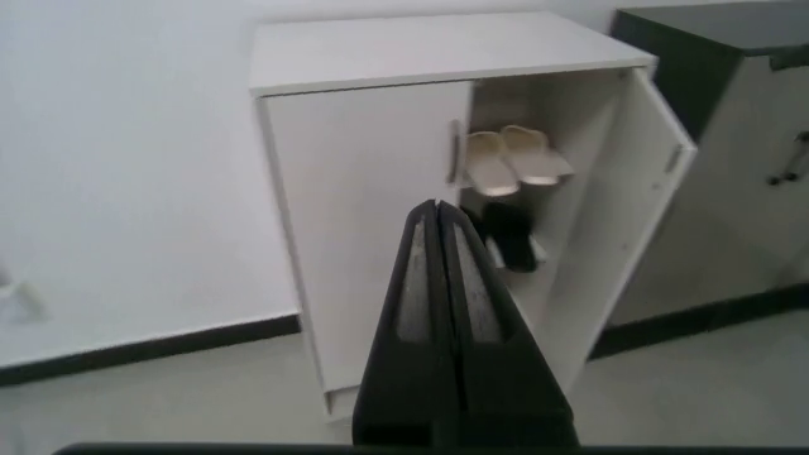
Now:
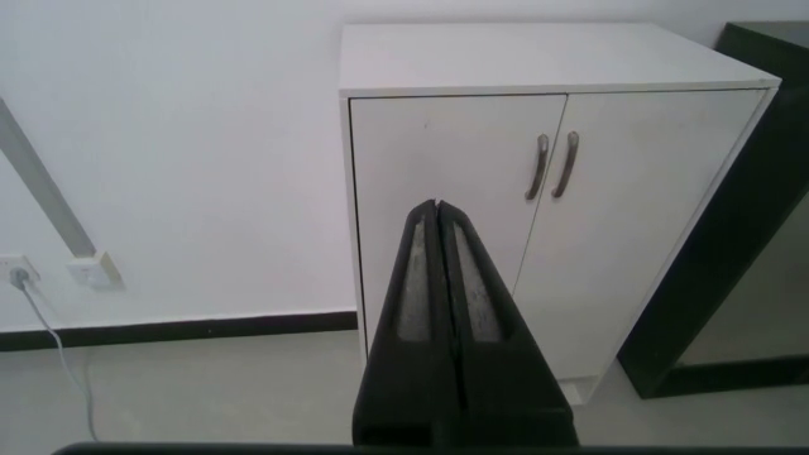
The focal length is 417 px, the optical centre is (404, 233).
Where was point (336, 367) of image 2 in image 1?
[289, 371]
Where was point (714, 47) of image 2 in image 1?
[606, 32]
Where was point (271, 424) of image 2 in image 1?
[225, 437]
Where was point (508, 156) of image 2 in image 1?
[424, 142]
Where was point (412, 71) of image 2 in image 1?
[322, 67]
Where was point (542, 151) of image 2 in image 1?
[456, 135]
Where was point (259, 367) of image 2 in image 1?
[208, 381]
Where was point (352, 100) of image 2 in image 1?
[264, 98]
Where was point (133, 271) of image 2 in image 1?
[56, 297]
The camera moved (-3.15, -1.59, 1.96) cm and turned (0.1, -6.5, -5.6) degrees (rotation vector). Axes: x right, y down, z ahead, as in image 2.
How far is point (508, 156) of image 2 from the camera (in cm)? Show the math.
Same point in image 1: (424, 142)
Lens distortion: small
Without the rotation = (424, 142) rotated by (-0.1, 6.5, 5.6) degrees = (481, 146)
Parallax in x = 481 - 508 = -27 px
Pixels from centre = 481 - 404 = 77 px
Depth = (focal length · move right - pixels from centre · move ahead) / parallax = (417 · (-3.15) - 77 · 1.96) / (-27) = (-1313.55 - 150.92) / (-27) = -1464.47 / (-27) = 54.2 cm
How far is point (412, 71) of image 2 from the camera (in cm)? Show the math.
Same point in image 1: (322, 67)
Lens distortion: small
Without the rotation = (322, 67) rotated by (-0.1, 6.5, 5.6) degrees = (386, 65)
Parallax in x = 386 - 412 = -26 px
Pixels from centre = 386 - 404 = -18 px
Depth = (focal length · move right - pixels from centre · move ahead) / parallax = (417 · (-3.15) - (-18) · 1.96) / (-26) = (-1313.55 - (-35.28)) / (-26) = -1278.27 / (-26) = 49.2 cm
